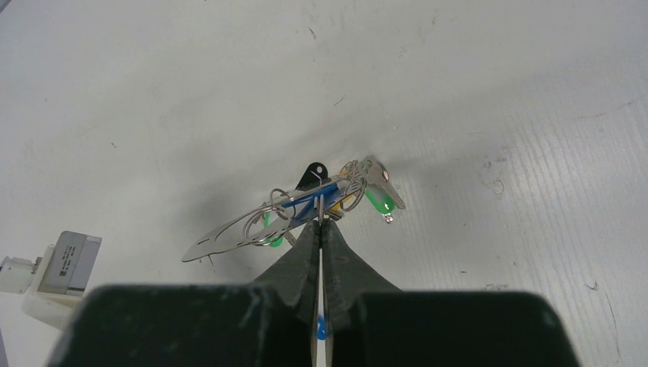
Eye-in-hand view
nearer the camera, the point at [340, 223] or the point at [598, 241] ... The point at [598, 241].
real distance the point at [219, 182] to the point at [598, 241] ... 32.8 cm.
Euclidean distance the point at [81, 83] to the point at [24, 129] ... 18.1 cm.
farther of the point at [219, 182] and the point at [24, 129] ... The point at [24, 129].
